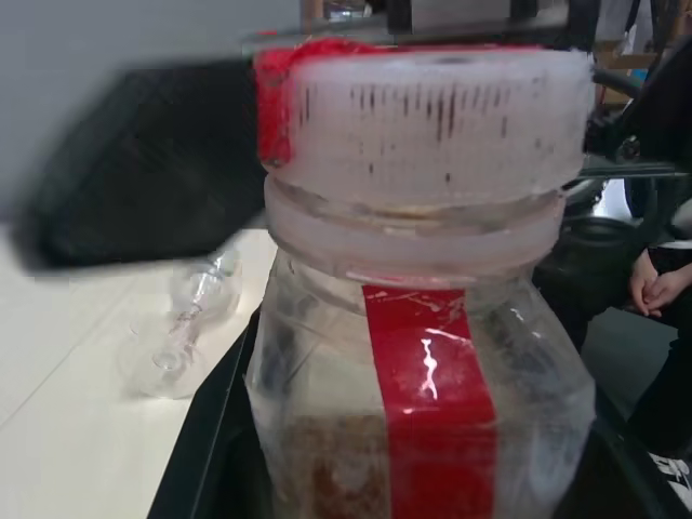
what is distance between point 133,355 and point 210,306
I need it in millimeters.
That's roughly 82 millimeters.
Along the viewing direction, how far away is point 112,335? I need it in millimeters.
Point 112,335 sits about 392 millimeters away.
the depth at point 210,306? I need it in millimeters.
421 millimeters from the camera.
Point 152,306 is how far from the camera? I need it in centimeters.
The camera is 43.0 centimeters from point 152,306.
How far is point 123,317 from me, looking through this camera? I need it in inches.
It's about 16.4 inches away.
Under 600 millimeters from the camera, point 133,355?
Yep
